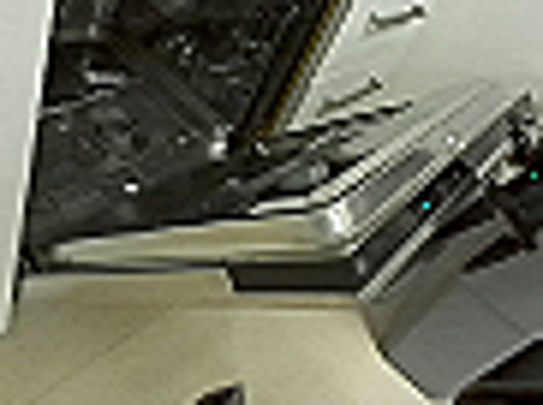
nearer the camera, the surface at x=289, y=372 or the surface at x=462, y=62 = surface at x=289, y=372
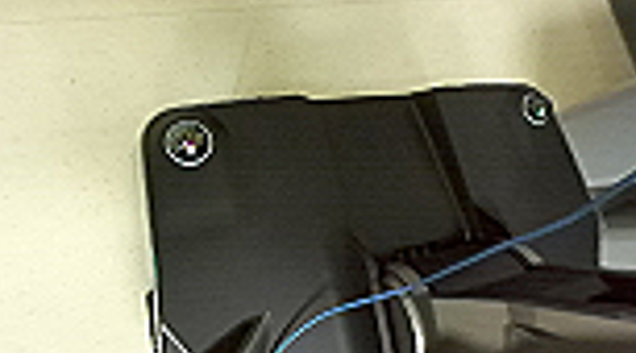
nearer the camera, the pale cream floor at x=68, y=234 or the surface at x=471, y=43 = pale cream floor at x=68, y=234
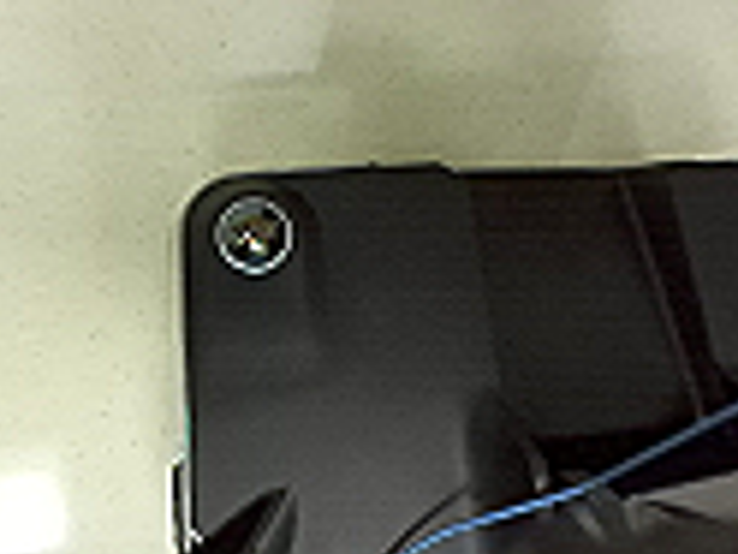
nearer the camera, the pale speckled floor at x=26, y=223 or the surface at x=467, y=134 = pale speckled floor at x=26, y=223
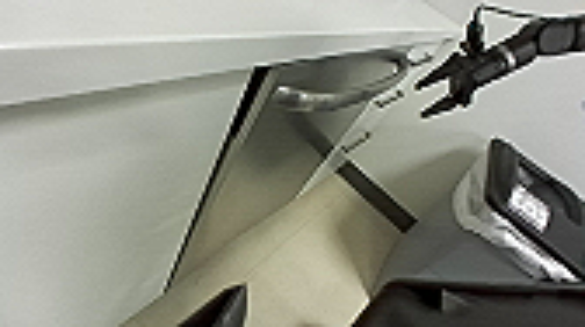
nearer the camera, the surface at x=210, y=147 or the black-lidded bin at x=527, y=210 = surface at x=210, y=147
